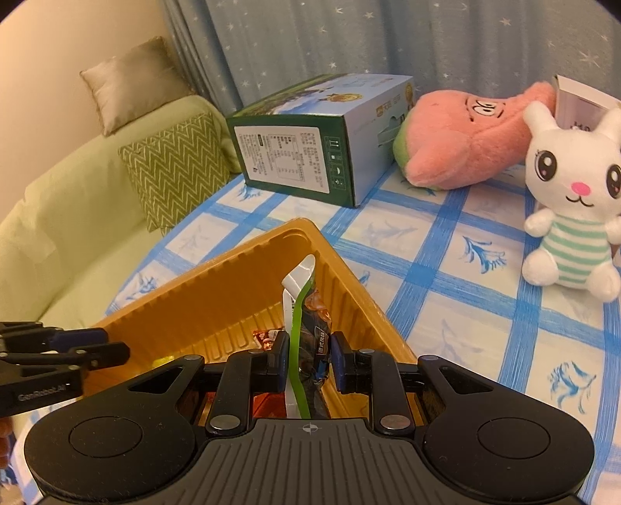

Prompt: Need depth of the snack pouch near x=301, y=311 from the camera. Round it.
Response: Roughly 13 centimeters.

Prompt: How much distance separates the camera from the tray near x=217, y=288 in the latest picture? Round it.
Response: Roughly 26 centimeters.

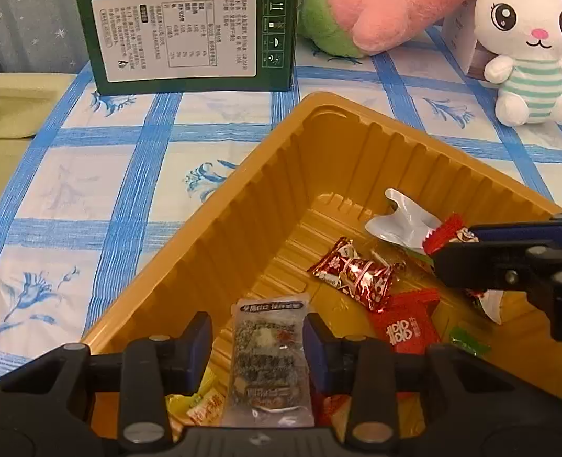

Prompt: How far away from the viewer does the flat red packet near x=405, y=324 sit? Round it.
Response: Roughly 20 centimeters.

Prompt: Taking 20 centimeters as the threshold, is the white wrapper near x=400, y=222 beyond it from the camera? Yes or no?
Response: Yes.

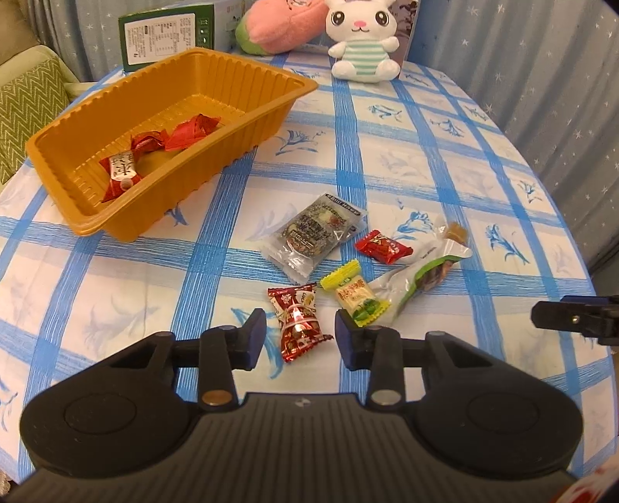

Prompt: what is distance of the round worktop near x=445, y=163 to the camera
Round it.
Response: Roughly 33 centimeters.

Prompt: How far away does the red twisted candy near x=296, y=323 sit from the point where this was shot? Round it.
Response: Roughly 18 centimeters.

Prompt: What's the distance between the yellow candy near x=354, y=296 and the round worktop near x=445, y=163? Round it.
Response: Roughly 25 centimeters.

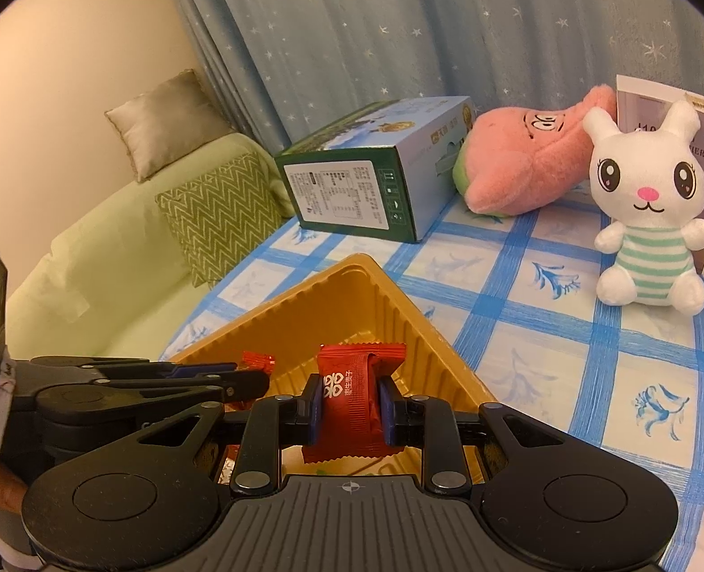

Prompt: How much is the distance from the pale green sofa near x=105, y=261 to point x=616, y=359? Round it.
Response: Roughly 136 centimeters.

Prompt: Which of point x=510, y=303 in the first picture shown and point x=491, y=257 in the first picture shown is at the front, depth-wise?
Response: Point x=510, y=303 in the first picture shown.

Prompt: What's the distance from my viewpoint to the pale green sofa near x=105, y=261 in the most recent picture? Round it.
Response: Roughly 97 centimeters.

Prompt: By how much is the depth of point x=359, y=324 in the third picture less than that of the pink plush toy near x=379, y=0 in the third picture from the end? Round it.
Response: 16 centimeters.

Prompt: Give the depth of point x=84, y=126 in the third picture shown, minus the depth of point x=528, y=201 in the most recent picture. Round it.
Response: -9 centimeters.

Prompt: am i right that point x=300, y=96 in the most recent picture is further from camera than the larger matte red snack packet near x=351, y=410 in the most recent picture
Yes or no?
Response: Yes.

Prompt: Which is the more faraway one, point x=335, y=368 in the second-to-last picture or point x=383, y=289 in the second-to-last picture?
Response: Point x=383, y=289 in the second-to-last picture.

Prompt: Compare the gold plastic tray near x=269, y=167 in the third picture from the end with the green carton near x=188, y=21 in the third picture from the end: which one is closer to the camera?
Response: The gold plastic tray.

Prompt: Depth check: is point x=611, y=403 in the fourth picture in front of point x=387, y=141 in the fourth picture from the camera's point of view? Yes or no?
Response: Yes.

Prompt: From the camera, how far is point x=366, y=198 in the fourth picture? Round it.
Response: Roughly 40 centimeters.

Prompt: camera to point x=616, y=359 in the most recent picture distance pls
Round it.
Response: Roughly 21 centimeters.

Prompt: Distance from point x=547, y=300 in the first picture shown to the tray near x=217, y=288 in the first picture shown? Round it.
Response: Roughly 33 centimeters.

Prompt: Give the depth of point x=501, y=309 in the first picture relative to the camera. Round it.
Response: Roughly 23 centimeters.

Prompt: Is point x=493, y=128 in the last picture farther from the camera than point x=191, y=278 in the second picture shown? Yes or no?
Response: Yes.

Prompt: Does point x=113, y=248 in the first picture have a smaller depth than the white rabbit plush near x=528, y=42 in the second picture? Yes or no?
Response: No.

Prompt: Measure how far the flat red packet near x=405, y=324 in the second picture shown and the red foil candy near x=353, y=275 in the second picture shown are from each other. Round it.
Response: Roughly 5 centimeters.

